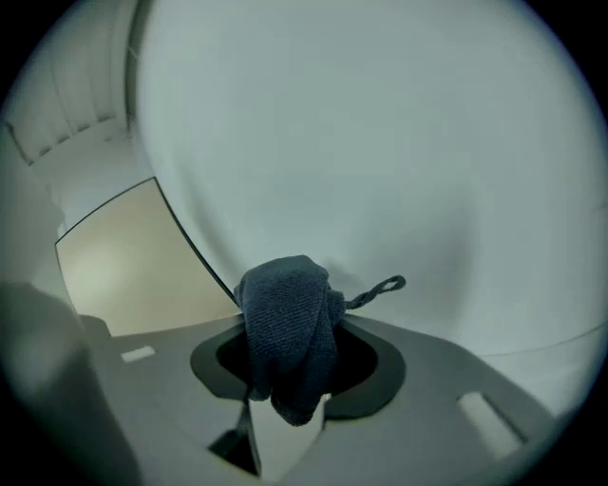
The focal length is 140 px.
**Quick one: pixel 199,144 nearer the lens than pixel 342,280?
A: No
B: Yes**
A

**hey which is further back, pixel 265,170 or pixel 278,112
A: pixel 278,112
B: pixel 265,170**
B

**i need the depth for pixel 313,214
A: 0.15 meters
B: 0.10 meters**
A

**For pixel 262,148 and pixel 269,333, whose distance to the camera is larger?
A: pixel 262,148
B: pixel 269,333**
A

